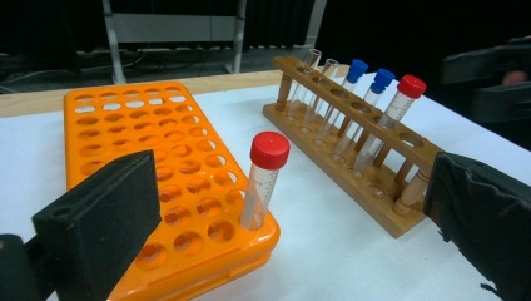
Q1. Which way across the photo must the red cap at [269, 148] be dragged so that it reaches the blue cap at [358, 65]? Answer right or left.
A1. right

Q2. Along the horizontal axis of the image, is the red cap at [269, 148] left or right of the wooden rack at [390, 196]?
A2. left

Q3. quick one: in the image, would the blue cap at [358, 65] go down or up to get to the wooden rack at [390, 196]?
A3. down

